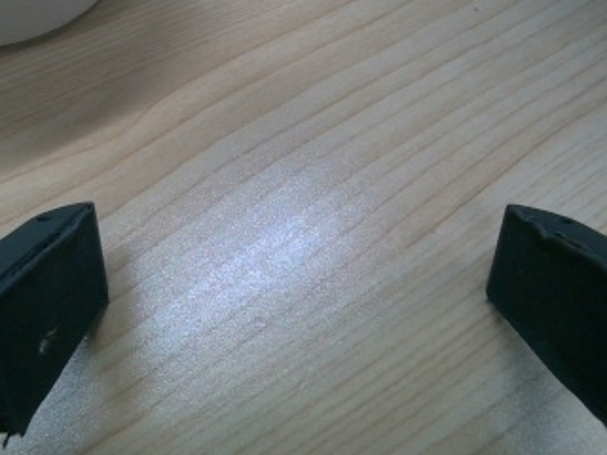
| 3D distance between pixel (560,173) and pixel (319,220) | 7 centimeters |
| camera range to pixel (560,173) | 12 centimeters |
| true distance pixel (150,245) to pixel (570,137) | 12 centimeters |
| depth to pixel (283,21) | 13 centimeters |
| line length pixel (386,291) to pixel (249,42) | 9 centimeters |
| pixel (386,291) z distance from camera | 10 centimeters |
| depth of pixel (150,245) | 10 centimeters |
